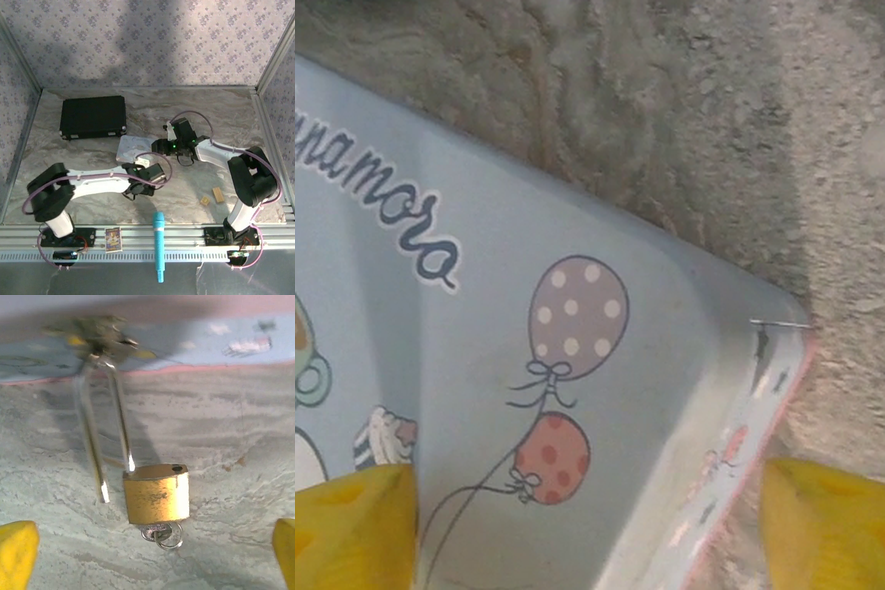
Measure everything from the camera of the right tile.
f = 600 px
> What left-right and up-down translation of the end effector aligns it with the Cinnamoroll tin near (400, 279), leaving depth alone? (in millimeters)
left by 33, then up by 25
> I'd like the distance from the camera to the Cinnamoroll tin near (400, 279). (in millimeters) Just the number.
104
